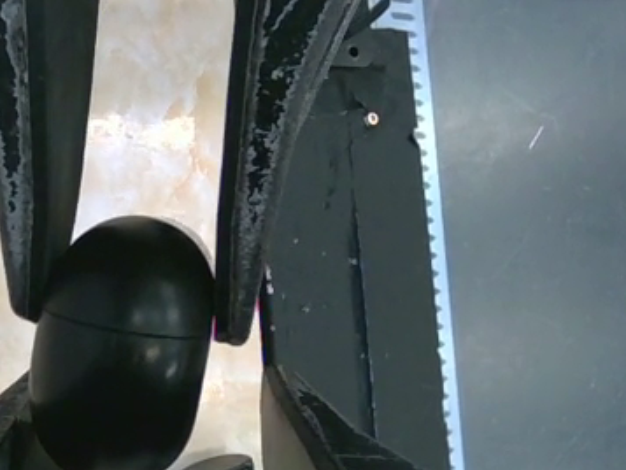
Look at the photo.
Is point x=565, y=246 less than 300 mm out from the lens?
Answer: no
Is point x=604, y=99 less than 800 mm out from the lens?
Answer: yes
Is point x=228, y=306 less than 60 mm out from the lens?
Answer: no
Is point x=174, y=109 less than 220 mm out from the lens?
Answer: no
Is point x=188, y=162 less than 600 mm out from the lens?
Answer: yes
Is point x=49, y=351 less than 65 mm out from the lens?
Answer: no
